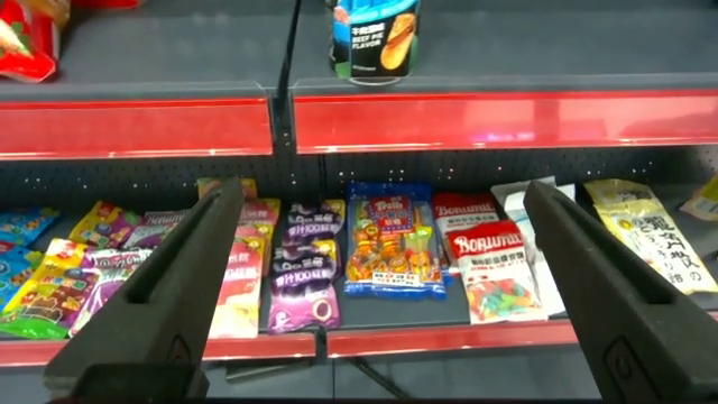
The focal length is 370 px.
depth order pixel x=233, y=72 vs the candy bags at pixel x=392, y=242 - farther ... candy bags at pixel x=392, y=242
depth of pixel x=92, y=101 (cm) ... 25.1
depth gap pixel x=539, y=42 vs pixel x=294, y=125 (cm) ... 5.0
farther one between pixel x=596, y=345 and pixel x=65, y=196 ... pixel x=65, y=196
